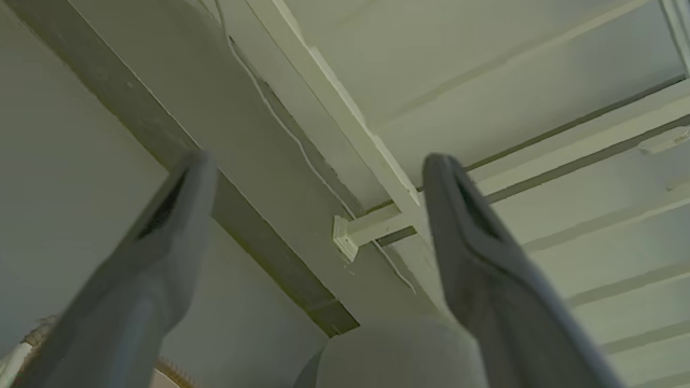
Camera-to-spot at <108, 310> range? 0.076 meters
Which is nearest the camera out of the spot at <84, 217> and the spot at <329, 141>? the spot at <84, 217>
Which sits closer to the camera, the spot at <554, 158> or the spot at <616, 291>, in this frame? the spot at <554, 158>
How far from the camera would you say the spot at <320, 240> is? 0.973 meters
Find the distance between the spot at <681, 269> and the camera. 1.073 meters
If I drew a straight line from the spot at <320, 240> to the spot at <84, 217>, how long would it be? 0.452 meters
